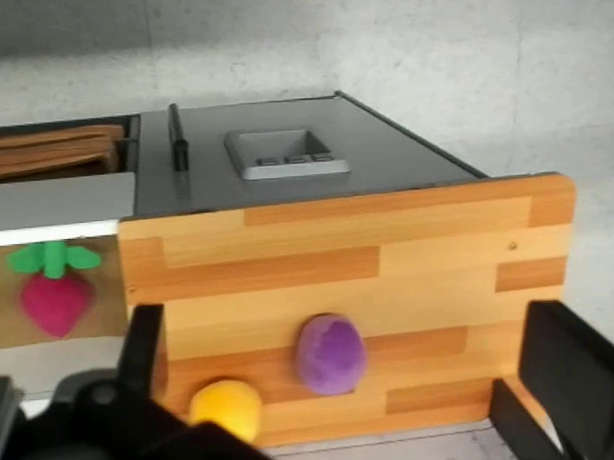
will need to grip the purple ball seen at (331,346), how wide is it
(Unit: millimeters) Number only.
62

how far away is the yellow ball seen at (226,402) from the camera in this shot
(Unit: millimeters) Number only.
581

